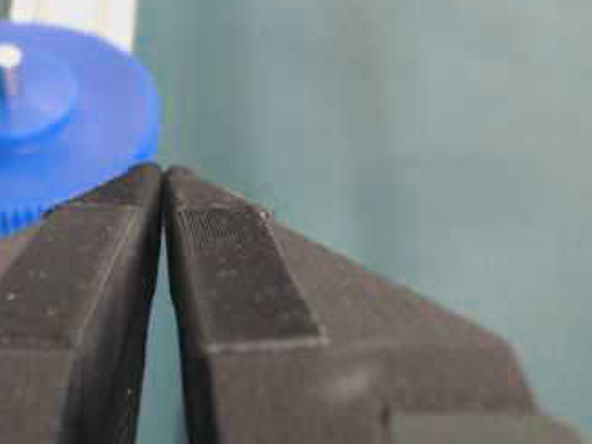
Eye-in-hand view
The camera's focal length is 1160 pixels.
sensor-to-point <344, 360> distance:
9.4 cm
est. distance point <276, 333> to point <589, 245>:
35.8 cm
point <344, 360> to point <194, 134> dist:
37.4 cm
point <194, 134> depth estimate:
46.3 cm
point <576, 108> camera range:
49.8 cm
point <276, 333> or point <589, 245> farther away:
Point <589, 245>
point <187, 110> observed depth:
47.3 cm
